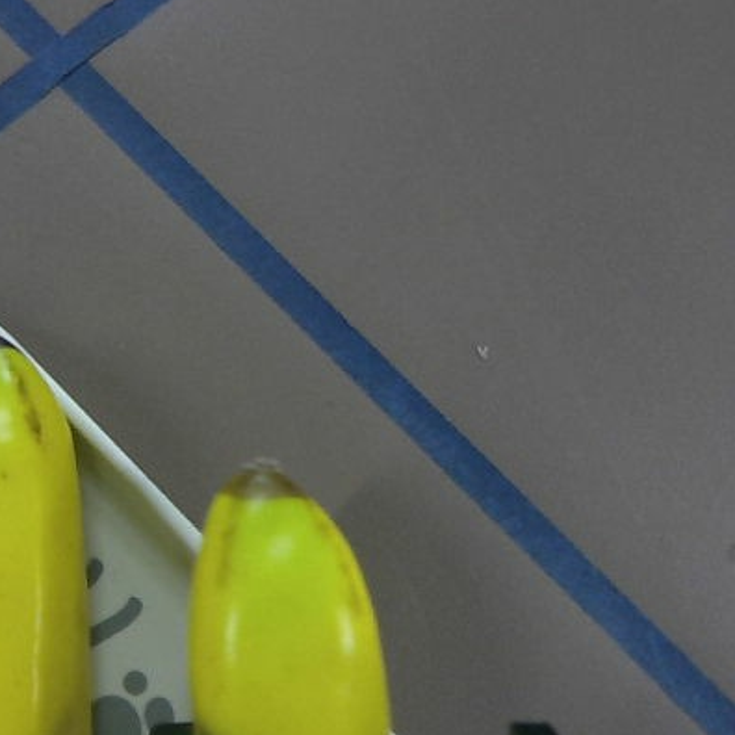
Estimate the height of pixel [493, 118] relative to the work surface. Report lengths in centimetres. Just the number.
0.0
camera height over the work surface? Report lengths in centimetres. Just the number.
20.5
